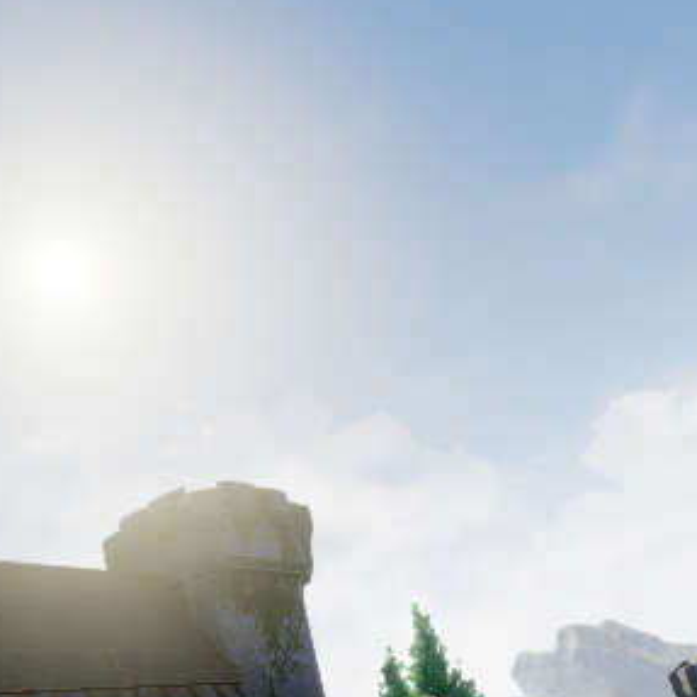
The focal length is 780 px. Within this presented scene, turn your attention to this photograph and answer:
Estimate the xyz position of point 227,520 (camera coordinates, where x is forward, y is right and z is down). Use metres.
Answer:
(33.85, -5.67, 8.30)

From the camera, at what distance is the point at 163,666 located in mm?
27657

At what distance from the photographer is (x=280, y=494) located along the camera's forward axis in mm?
37284

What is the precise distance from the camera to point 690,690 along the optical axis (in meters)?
40.8

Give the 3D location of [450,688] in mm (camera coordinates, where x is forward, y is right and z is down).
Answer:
(32152, 4067, 14843)

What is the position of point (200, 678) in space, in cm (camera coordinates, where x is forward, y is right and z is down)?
(2832, -586, 1319)

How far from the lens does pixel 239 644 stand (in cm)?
3141

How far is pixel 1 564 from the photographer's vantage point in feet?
90.1

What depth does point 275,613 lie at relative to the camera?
34.3 metres

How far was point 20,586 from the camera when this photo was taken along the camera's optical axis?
1063 inches

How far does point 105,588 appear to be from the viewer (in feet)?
99.0

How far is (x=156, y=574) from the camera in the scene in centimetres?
3344
